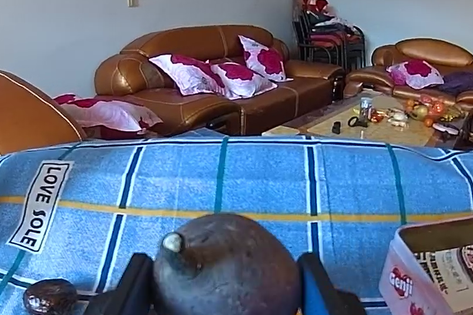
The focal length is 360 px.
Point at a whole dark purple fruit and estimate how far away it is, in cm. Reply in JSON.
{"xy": [226, 284], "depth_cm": 9.5}
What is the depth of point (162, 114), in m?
1.88
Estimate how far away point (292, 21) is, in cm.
398.4
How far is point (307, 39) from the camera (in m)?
3.71
